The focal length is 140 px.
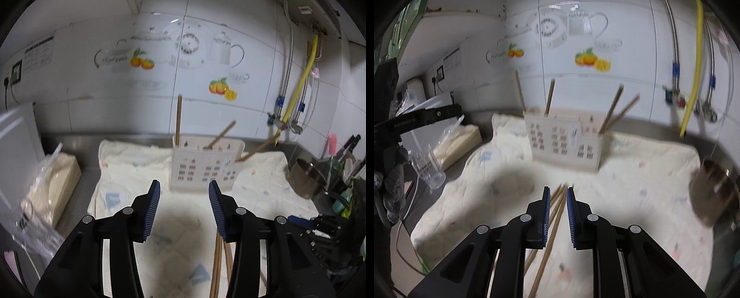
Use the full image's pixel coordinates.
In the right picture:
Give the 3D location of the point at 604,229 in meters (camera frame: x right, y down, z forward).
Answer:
(0.025, 0.038, 0.064)

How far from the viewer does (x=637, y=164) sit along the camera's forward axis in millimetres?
358

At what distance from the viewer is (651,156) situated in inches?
13.86

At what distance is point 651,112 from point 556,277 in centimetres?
45.3

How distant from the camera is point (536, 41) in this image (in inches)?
12.47

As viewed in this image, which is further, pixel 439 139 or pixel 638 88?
pixel 439 139

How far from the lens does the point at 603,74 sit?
1.066ft

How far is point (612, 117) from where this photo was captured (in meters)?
0.375

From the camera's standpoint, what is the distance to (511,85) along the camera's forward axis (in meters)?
0.432

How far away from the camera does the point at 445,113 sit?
0.139 m

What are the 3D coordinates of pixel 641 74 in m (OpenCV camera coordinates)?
(0.230, -0.220, 0.282)

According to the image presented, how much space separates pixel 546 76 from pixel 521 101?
12.1 centimetres

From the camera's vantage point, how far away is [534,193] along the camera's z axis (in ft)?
1.010

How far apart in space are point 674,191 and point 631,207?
14.8cm

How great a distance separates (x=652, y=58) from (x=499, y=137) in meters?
0.565

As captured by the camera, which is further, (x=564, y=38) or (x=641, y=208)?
(x=564, y=38)

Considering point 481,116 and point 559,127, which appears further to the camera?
point 481,116
